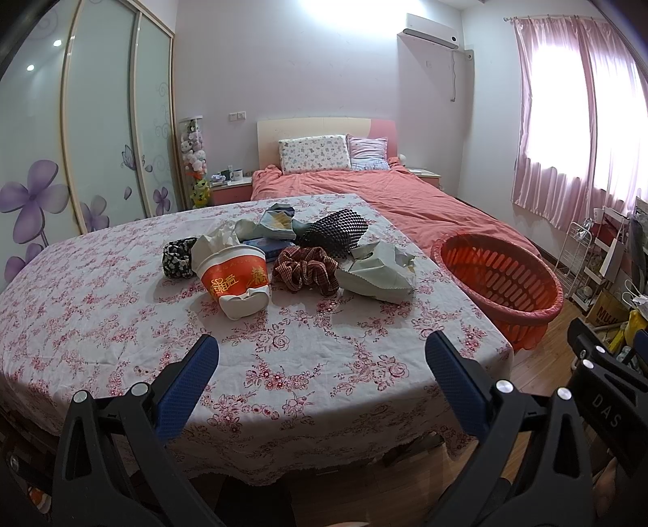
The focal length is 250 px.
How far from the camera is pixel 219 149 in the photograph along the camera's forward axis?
7.300 ft

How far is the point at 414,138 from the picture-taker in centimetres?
257.0

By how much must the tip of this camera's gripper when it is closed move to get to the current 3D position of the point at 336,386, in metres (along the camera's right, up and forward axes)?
(0.012, -0.067, 0.062)

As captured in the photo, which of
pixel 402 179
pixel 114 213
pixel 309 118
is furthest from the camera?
pixel 309 118

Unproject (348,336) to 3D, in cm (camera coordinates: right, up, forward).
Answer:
(2.6, -7.2, 24.2)

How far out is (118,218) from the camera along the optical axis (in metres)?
1.189

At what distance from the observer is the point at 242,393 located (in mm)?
182

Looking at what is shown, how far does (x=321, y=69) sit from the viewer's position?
2.016m

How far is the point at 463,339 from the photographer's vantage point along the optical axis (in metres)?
0.227

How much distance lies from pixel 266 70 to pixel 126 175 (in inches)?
66.47

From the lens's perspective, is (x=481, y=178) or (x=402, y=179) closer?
(x=402, y=179)

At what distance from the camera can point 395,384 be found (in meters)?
0.190

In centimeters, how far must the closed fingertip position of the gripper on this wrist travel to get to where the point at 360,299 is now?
16.7

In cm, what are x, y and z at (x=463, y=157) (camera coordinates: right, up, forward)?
(190.1, 144.9, 278.4)

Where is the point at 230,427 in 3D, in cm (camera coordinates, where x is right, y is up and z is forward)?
(-7.4, -12.9, 15.8)

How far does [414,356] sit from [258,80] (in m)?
2.702

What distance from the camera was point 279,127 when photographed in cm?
218.9

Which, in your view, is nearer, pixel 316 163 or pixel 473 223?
pixel 473 223

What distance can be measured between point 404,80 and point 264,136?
174.0cm

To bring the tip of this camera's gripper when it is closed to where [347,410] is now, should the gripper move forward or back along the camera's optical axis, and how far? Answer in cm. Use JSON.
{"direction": "forward", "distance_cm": 4.4}

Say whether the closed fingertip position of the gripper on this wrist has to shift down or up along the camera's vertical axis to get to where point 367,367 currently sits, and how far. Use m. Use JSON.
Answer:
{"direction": "down", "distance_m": 0.057}

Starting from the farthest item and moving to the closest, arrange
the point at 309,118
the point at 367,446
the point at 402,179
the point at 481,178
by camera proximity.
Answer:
1. the point at 481,178
2. the point at 309,118
3. the point at 402,179
4. the point at 367,446

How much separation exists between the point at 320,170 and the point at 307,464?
91.27 inches

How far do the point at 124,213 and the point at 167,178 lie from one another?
2.780 ft

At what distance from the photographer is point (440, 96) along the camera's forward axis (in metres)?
2.335

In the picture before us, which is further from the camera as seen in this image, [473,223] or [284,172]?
[284,172]

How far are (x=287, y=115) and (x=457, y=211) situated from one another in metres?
1.882
